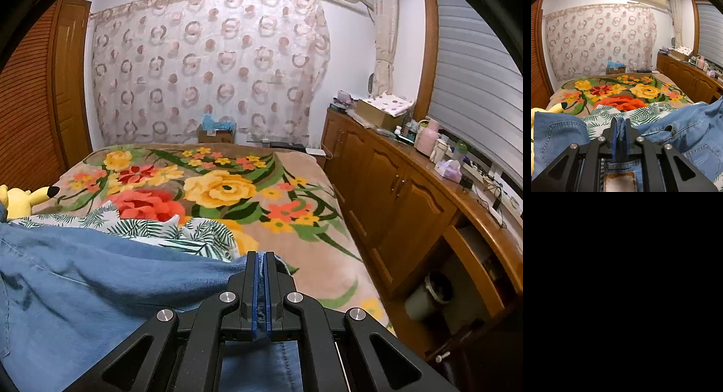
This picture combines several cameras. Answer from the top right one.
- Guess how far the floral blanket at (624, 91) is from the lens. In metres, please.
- roughly 0.811 metres
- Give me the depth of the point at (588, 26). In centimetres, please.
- roughly 118.2 centimetres
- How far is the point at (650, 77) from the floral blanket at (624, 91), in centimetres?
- roughly 51.5 centimetres
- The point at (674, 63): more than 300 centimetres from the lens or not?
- nope
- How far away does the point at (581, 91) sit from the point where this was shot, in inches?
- roughly 30.3 inches
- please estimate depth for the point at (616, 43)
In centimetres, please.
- roughly 153.9 centimetres
